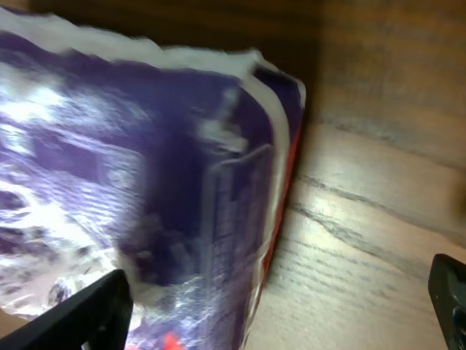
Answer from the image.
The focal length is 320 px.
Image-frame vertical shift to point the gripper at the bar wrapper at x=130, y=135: up
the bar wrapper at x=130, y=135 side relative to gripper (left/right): left
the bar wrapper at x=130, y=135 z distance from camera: 7.5 cm
